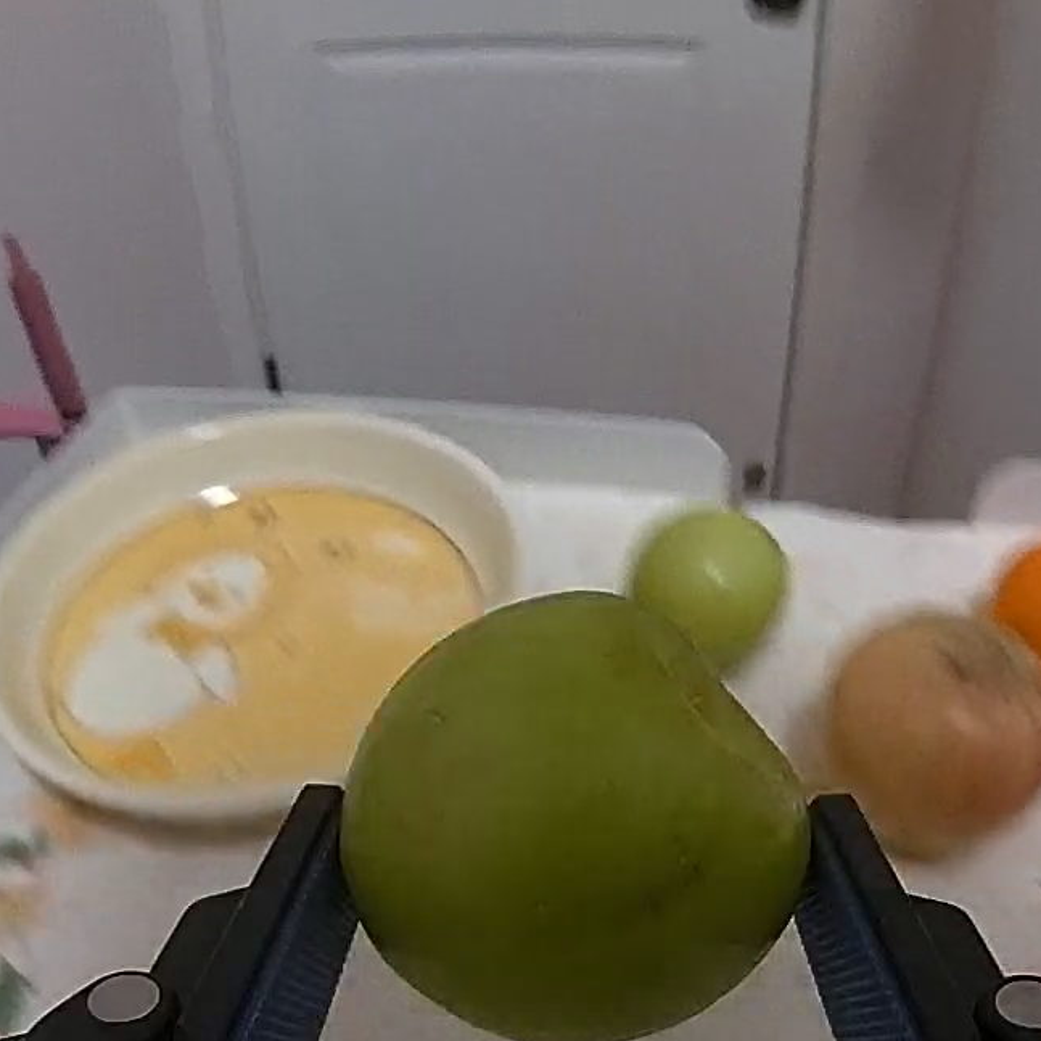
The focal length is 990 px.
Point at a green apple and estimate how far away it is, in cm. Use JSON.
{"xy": [573, 840], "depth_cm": 9.1}
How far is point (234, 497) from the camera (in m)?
0.392
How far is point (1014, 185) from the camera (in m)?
0.884
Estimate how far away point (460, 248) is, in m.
1.256
